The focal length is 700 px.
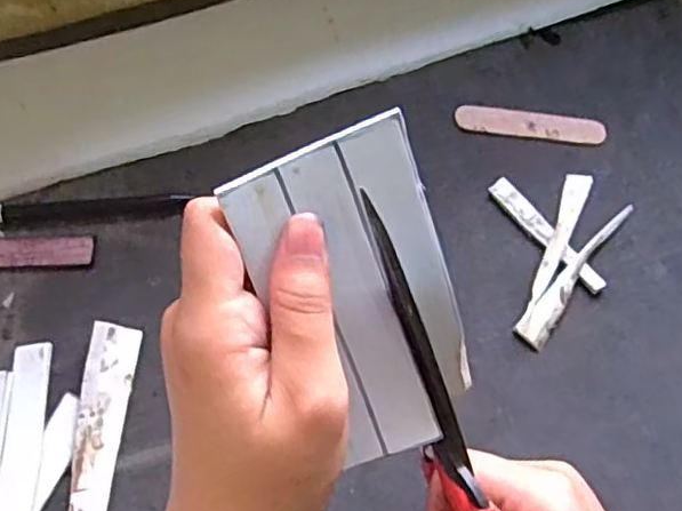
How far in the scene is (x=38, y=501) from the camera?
32.9 centimetres

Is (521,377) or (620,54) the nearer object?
(521,377)

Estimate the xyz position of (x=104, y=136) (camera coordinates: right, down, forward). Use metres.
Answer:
(-0.148, -0.074, 0.426)

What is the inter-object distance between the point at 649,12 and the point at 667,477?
296 millimetres

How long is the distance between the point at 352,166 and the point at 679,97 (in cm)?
32.4

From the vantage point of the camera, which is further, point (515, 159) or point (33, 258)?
point (515, 159)

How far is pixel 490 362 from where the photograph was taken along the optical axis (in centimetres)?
37.7

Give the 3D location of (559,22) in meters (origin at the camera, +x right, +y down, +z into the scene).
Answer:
(0.140, -0.150, 0.456)

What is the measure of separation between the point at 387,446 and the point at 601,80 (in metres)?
0.31

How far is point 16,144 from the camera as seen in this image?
1.385 ft

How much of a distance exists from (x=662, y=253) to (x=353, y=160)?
263mm

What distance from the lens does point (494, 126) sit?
0.43 meters

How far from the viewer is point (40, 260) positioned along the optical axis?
0.38 metres

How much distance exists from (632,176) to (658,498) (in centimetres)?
18.1

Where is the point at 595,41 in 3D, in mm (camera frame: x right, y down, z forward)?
(164, -139, 461)

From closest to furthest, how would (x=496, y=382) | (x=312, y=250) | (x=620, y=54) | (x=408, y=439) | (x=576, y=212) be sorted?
(x=312, y=250), (x=408, y=439), (x=496, y=382), (x=576, y=212), (x=620, y=54)

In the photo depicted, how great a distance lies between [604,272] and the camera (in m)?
0.40

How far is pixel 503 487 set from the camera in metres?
0.28

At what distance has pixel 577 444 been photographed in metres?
0.36

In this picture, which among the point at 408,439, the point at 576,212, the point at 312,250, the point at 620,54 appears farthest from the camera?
the point at 620,54

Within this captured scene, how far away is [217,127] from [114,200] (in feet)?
0.25

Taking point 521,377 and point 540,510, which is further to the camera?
point 521,377

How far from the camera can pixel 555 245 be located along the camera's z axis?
0.40m
